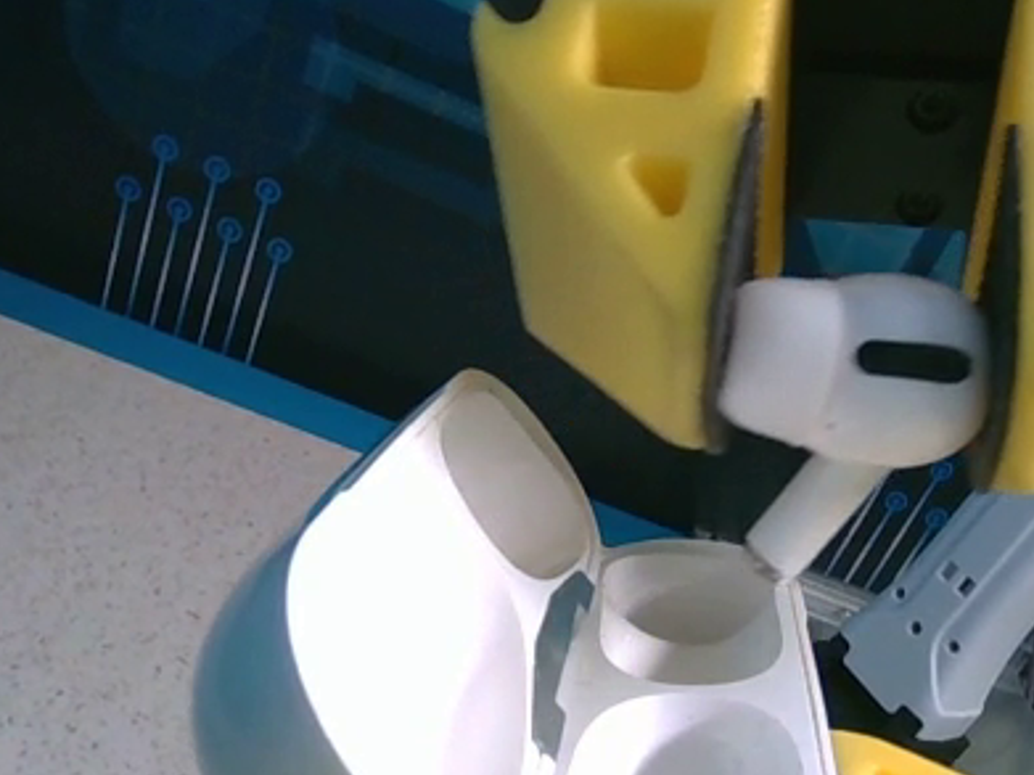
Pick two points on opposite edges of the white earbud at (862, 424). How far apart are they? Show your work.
Real size ~ 1.8 cm
Edge pixels: (745, 430), (980, 419)
Size in the image = sqrt((980 - 745)**2 + (430 - 419)**2) = 235 px
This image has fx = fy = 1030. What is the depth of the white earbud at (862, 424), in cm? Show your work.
Distance from the camera = focal length * real size / size in the image = 1030 * 1.8 / 235 = 7.9 cm
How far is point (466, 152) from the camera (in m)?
0.699
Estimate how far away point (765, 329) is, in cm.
7.8
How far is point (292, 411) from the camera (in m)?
0.743
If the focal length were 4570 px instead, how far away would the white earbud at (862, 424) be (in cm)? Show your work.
Distance from the camera = focal length * real size / size in the image = 4570 * 1.8 / 235 = 35.0 cm
